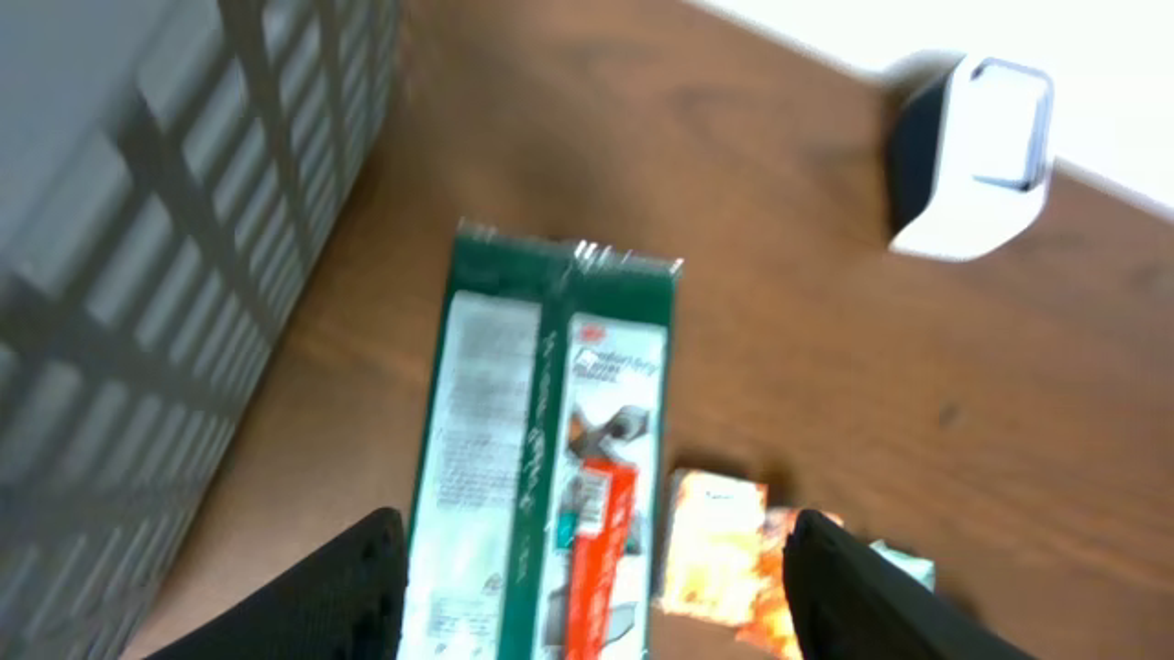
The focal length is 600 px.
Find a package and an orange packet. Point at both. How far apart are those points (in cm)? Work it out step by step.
Package: at (556, 323), depth ≈ 35.6 cm
Orange packet: at (606, 477), depth ≈ 33.5 cm
Offset across the image ≈ 9.2 cm
Depth offset = 35.6 - 33.5 = 2.1 cm
Total distance = √(offset across the image² + depth offset²) = √(9.2² + 2.1²) = 9.4 cm
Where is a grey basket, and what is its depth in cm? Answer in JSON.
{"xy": [180, 176], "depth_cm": 12.5}
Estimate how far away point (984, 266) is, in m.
0.48
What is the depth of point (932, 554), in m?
0.40
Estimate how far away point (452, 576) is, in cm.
30.3
